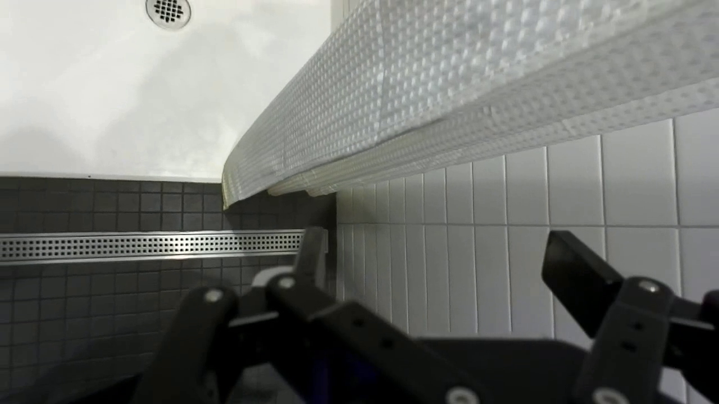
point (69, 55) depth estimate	1.071 meters.
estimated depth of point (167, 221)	1.120 meters.
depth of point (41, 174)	1.021 meters.
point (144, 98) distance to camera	1.127 meters.
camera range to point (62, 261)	1.025 meters.
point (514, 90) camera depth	0.182 meters.
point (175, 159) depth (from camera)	1.139 meters.
